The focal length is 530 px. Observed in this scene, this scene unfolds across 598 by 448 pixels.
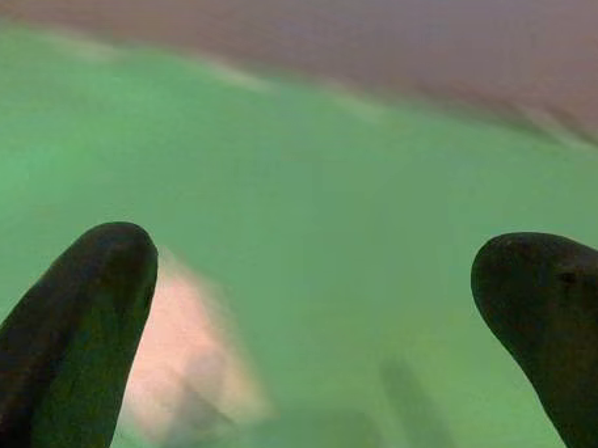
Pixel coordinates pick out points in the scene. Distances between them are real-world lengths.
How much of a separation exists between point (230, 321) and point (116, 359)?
0.16 meters

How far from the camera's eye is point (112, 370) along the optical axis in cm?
7.9

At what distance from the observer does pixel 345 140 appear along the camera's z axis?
381 mm

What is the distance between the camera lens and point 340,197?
324 mm

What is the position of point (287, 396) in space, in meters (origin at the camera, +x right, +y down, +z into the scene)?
(-0.005, 0.069, 0.212)

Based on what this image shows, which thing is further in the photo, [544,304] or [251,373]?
[251,373]

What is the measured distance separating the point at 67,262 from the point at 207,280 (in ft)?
0.59

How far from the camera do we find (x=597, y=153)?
0.38 m

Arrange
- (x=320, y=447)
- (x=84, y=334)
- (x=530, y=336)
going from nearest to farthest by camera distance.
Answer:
(x=84, y=334)
(x=530, y=336)
(x=320, y=447)

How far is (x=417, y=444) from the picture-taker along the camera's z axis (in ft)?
0.65

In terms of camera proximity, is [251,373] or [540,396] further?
[251,373]

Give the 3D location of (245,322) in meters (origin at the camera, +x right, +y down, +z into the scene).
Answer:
(-0.024, 0.045, 0.240)

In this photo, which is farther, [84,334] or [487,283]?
[487,283]

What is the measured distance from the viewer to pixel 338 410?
209 millimetres

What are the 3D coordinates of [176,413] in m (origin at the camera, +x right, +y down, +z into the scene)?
(-0.048, 0.073, 0.203)

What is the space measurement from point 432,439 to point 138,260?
0.15 metres

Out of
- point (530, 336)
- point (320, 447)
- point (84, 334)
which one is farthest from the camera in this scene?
point (320, 447)

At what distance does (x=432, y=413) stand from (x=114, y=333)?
162mm

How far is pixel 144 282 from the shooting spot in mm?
94

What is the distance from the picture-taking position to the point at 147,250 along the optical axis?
0.317ft

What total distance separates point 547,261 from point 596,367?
18mm

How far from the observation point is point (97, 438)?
0.247 feet
